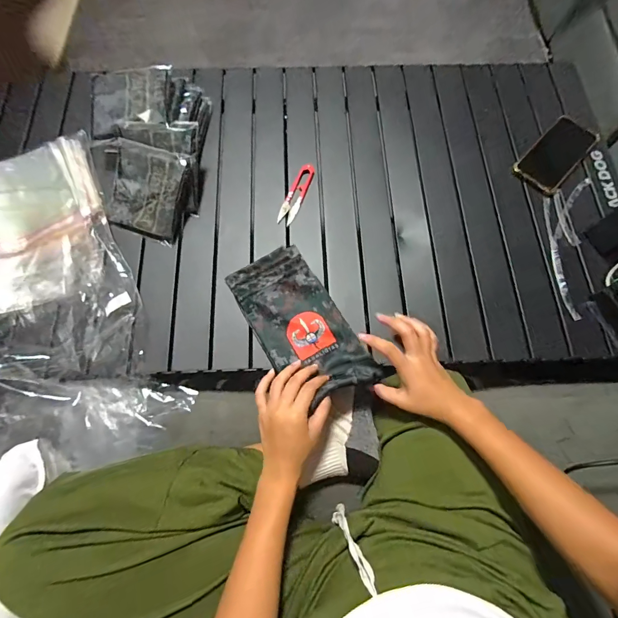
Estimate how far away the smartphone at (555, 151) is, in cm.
60.9
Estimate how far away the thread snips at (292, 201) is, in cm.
58.4
